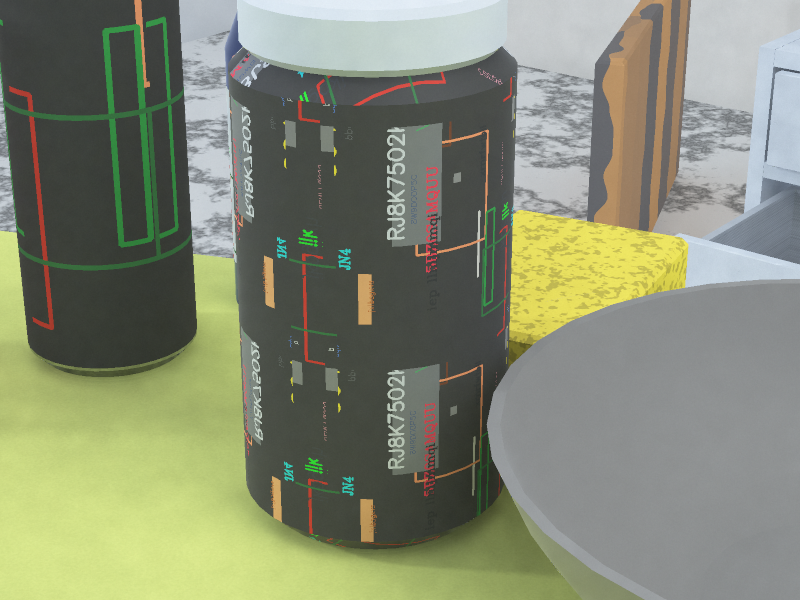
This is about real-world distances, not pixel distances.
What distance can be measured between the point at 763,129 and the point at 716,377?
1159 mm

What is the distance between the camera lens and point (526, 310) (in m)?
0.45

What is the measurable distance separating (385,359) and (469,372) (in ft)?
0.08

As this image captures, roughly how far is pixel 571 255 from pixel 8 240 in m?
0.23

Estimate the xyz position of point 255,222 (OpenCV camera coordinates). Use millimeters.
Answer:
(-34, -18, 375)

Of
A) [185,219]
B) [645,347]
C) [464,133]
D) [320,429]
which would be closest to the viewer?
[464,133]

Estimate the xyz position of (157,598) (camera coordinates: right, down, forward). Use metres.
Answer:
(-0.058, 0.071, 0.383)

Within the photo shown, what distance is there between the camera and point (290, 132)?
0.36m

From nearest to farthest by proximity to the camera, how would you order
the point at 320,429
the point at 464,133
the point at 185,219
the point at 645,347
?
the point at 464,133
the point at 320,429
the point at 645,347
the point at 185,219

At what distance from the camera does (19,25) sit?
447mm

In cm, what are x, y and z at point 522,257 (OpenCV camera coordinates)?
(3.7, -1.3, 48.2)

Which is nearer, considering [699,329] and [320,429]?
[320,429]

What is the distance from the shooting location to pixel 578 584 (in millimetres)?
319

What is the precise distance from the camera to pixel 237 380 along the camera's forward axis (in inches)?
19.24

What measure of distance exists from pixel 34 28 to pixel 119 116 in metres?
0.03

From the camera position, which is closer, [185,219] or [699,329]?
[699,329]

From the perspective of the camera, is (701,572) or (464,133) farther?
(701,572)

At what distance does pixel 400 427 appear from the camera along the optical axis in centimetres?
38.2

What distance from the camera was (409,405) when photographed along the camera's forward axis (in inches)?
14.98

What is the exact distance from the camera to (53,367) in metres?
0.50

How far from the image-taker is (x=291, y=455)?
0.39 m

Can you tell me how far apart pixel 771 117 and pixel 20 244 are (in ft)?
3.75

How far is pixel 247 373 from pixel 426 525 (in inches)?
2.30
